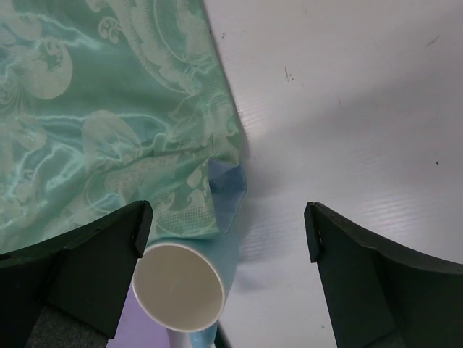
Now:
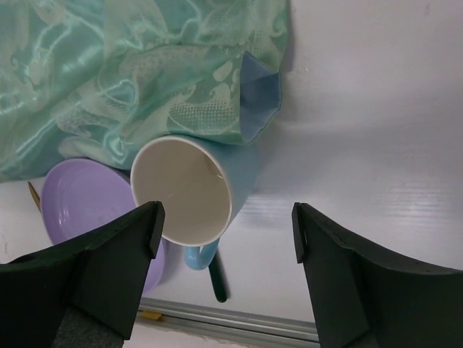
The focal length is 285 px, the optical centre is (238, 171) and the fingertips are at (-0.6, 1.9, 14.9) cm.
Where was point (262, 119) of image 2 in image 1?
[234, 205]
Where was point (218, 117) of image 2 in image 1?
[198, 220]
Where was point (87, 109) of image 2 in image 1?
[80, 222]
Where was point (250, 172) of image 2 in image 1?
[233, 250]
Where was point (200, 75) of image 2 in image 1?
[175, 180]
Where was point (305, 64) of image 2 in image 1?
[259, 150]
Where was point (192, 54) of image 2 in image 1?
[165, 163]
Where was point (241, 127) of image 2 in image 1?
[218, 224]
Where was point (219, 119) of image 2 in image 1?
[199, 221]
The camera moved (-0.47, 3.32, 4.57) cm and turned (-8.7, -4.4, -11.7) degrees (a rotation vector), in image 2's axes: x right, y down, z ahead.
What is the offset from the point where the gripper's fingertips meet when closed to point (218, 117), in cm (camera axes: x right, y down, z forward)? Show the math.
Match in image 1: (198, 220)
Lens distortion: small
Without the rotation = (198, 220) rotated by (8.7, 4.4, 11.7) degrees = (216, 170)
Shift in y = 170 − 117 = 53 px
Pixels from centre = 170 − 171 = -1 px
Depth = (focal length × move down − pixels from centre × move ahead) ÷ shift = (285 × 3.32 − (-1) × 4.57) ÷ 53 = (946.2 − (-4.57)) ÷ 53 = 950.77 ÷ 53 = 17.9 cm
Right of the camera = (x − centre x) × depth ÷ focal length = (218 − 238) × 17.9 ÷ 285 = -1.3 cm
Down from the camera = (y − centre y) × depth ÷ focal length = (117 − 171) × 17.9 ÷ 285 = -3.4 cm
From the fingertips = (right, down, depth) − fingertips = (-1.3, -3.4, 17.9) − (-0.6, 1.9, 14.9) = (-0.7, -5.3, 3.0) cm
Between the fingers? no
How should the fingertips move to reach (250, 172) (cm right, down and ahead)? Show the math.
Match in image 1: (233, 250)
Lens distortion: small
Without the rotation = (233, 250) rotated by (8.7, 4.4, 11.7) degrees = (243, 205)
Shift in y = 205 − 172 = 33 px
Pixels from centre = 205 − 171 = 34 px
Depth = (focal length × move down − pixels from centre × move ahead) ÷ shift = (285 × 3.32 − 34 × 4.57) ÷ 33 = (946.2 − 155.38) ÷ 33 = 790.82 ÷ 33 = 24.0 cm
Right of the camera = (x − centre x) × depth ÷ focal length = (250 − 238) × 24.0 ÷ 285 = 1.0 cm
Down from the camera = (y − centre y) × depth ÷ focal length = (172 − 171) × 24.0 ÷ 285 = 0.1 cm
From the fingertips = (right, down, depth) − fingertips = (1.0, 0.1, 24.0) − (-0.6, 1.9, 14.9) = (1.6, -1.8, 9.1) cm
Between the fingers? no
